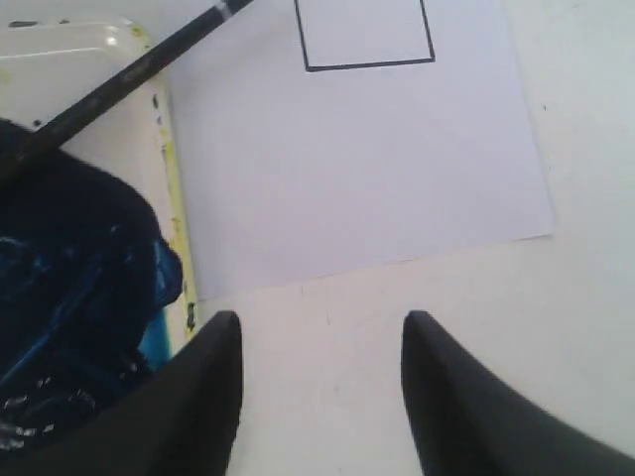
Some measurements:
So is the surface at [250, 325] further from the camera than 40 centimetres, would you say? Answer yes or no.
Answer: No
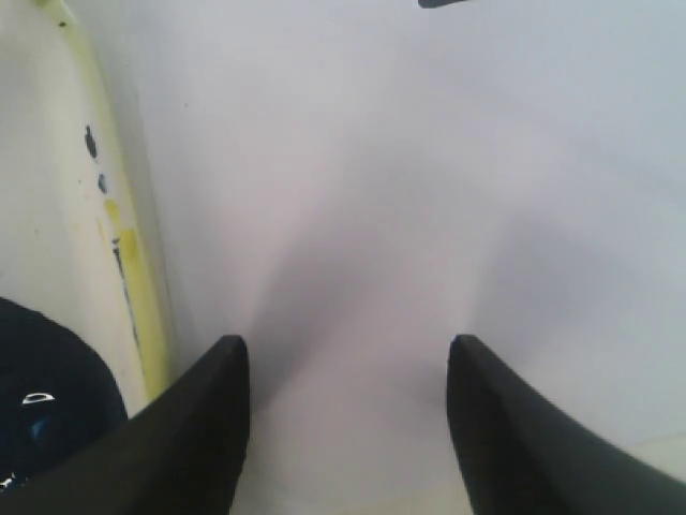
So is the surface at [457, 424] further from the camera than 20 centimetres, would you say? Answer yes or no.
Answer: No
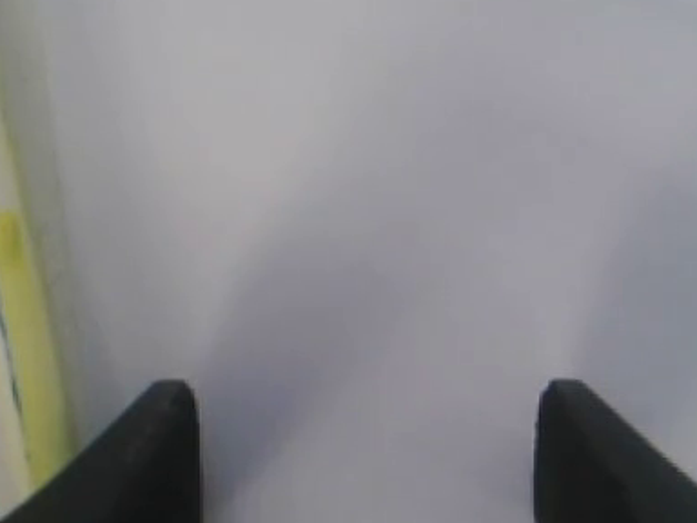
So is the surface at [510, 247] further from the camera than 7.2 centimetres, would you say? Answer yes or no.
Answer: Yes
